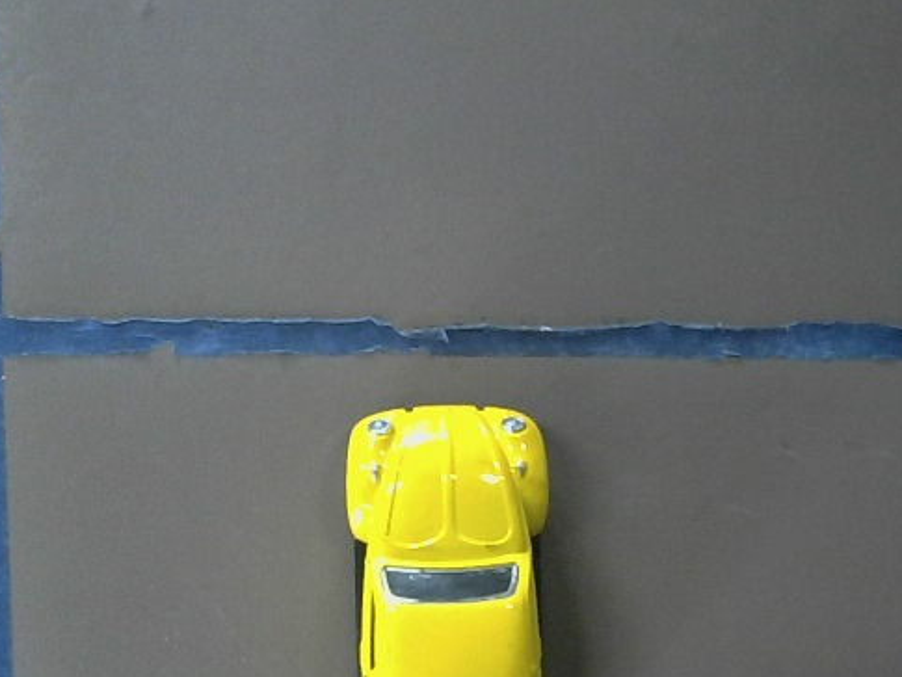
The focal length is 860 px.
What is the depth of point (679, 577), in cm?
22.8
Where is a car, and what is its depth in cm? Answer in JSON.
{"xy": [449, 480], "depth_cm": 19.8}
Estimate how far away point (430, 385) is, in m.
0.22
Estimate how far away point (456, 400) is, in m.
0.22
